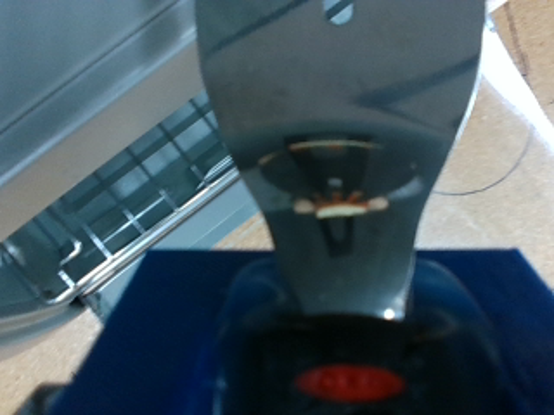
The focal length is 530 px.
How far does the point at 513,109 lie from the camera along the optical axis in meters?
0.386

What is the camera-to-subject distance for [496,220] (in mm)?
388

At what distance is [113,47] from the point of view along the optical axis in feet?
0.409

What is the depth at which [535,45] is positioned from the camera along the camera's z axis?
0.387m

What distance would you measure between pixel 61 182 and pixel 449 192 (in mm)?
302

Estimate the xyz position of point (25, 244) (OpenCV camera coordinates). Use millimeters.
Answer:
(-119, 17, 242)

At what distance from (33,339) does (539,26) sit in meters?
0.382

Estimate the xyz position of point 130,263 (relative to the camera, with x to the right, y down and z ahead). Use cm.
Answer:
(-8.7, 3.2, 29.8)

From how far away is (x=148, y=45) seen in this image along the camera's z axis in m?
0.126

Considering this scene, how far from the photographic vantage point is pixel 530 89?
387 millimetres

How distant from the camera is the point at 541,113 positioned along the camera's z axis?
1.271ft

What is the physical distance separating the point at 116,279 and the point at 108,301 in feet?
0.047

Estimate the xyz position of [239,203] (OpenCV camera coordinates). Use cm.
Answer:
(-2.7, -0.2, 30.3)

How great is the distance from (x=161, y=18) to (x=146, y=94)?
0.019 metres

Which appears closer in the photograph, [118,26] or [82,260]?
[118,26]

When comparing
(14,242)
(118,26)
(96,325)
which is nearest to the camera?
(118,26)

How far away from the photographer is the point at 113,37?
12.4 cm

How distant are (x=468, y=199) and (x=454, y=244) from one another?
0.112 feet

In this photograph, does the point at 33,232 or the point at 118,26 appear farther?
the point at 33,232

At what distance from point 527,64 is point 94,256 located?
32.3cm

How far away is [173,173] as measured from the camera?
28.9cm

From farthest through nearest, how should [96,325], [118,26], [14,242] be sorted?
[96,325] → [14,242] → [118,26]

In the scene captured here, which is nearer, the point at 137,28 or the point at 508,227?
the point at 137,28
